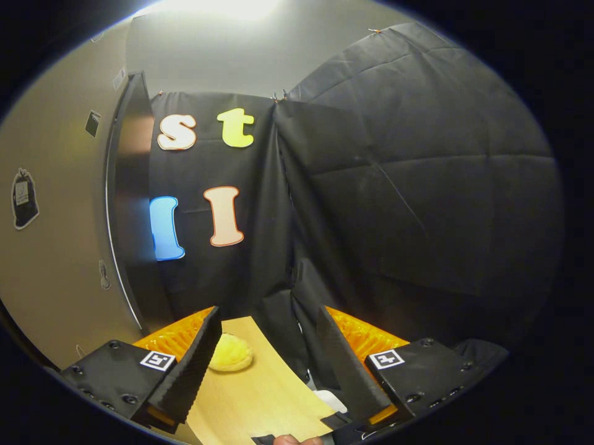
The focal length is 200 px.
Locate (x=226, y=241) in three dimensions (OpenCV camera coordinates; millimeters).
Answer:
(-323, 98, 852)

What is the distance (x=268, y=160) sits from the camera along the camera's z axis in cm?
94.9

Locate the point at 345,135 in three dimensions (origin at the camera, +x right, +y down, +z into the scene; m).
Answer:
(0.173, -0.332, 0.591)

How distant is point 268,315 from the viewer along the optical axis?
0.930 metres

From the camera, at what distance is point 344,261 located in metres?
0.691

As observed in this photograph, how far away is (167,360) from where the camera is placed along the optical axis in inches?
2.03

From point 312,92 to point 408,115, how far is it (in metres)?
0.495

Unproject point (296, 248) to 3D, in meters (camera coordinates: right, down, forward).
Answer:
(-0.003, 0.141, 0.944)

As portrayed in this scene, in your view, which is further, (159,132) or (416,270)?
(159,132)

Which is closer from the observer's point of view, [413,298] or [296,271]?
[413,298]

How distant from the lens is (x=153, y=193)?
0.639m

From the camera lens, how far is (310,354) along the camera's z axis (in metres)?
0.830

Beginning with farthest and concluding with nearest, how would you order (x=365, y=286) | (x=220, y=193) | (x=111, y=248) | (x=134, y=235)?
1. (x=220, y=193)
2. (x=365, y=286)
3. (x=134, y=235)
4. (x=111, y=248)

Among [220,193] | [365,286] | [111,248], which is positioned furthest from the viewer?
[220,193]

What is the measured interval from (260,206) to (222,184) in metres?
0.219

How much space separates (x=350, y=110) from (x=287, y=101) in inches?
19.22

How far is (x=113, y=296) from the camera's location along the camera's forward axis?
0.191m

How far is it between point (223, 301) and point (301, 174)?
0.796 meters

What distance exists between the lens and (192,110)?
0.710 metres

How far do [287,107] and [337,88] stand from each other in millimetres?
383

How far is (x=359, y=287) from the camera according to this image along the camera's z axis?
626 mm

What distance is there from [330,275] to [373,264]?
236mm

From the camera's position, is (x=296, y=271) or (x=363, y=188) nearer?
(x=363, y=188)
